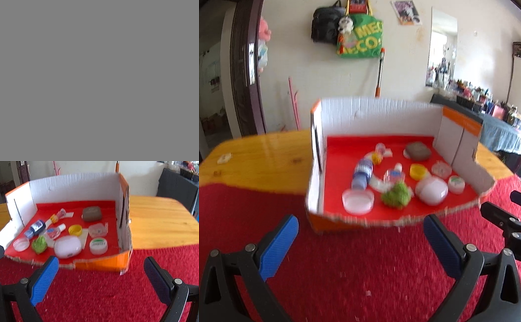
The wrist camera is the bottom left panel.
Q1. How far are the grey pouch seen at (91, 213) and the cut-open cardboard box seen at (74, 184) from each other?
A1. 10.2 centimeters

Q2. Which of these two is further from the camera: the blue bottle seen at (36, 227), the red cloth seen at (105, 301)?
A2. the blue bottle

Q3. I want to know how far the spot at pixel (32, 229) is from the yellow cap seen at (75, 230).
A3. 10.5 centimeters

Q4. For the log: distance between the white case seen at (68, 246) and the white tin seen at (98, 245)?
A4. 5.4 centimeters

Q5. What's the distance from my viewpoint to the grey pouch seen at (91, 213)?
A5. 27.6 centimeters

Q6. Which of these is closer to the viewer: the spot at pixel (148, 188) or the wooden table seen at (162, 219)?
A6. the wooden table seen at (162, 219)

